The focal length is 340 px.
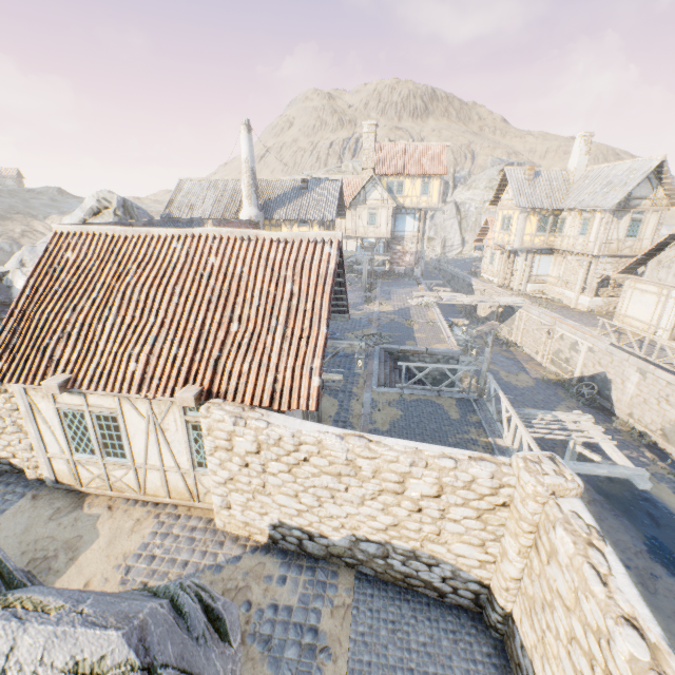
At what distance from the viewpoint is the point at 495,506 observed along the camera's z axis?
16.8 feet

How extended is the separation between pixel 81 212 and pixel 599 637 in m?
29.7

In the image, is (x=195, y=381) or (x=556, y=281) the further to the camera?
(x=556, y=281)

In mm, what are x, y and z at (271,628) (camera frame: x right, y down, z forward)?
(-1105, 4870, 5656)

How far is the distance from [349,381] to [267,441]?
7.95 metres

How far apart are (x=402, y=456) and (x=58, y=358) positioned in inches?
299

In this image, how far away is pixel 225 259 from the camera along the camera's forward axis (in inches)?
324

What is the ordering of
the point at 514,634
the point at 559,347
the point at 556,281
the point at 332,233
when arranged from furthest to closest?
the point at 556,281, the point at 559,347, the point at 332,233, the point at 514,634

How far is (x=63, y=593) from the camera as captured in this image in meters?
3.38

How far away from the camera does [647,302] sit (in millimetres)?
19859

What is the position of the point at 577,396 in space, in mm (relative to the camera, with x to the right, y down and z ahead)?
(13608, 3320, 19141)

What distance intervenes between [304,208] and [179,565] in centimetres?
2329

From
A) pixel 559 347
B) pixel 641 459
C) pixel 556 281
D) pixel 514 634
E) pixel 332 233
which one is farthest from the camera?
pixel 556 281

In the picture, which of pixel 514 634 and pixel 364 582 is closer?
pixel 514 634

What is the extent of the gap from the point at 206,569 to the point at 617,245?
1149 inches

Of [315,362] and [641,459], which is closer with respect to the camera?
[315,362]

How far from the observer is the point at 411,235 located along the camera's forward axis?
3541 cm

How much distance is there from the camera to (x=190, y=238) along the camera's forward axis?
852cm

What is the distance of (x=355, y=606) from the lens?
598cm

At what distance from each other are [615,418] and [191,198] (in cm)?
3140

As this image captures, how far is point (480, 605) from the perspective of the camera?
19.2ft

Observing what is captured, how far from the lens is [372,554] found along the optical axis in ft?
20.7

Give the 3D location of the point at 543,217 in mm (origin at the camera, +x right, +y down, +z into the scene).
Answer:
(16238, -9427, 26578)
